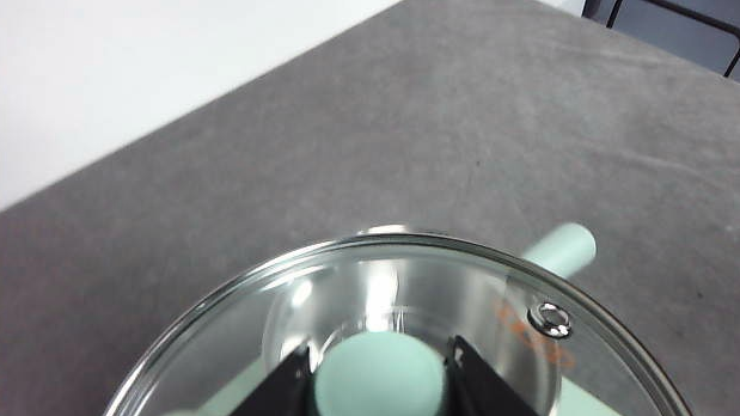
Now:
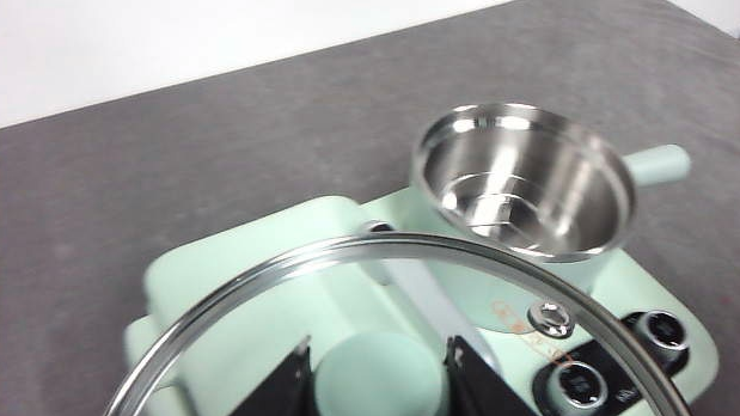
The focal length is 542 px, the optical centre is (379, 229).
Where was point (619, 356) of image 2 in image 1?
moved
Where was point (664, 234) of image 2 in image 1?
hidden
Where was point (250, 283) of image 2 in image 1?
moved
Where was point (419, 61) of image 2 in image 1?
[263, 129]
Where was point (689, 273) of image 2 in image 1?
hidden
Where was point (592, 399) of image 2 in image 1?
out of view
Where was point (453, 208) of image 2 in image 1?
hidden
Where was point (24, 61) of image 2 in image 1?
out of view
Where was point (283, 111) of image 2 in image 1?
[102, 243]
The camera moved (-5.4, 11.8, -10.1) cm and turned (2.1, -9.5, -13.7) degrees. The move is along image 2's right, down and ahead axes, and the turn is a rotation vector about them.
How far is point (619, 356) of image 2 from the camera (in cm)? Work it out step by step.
In image 1: it moved, so can't triangulate
Estimated depth ≈ 15.6 cm
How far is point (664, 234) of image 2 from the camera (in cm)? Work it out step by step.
In image 1: hidden, so can't triangulate
Estimated depth ≈ 55.0 cm
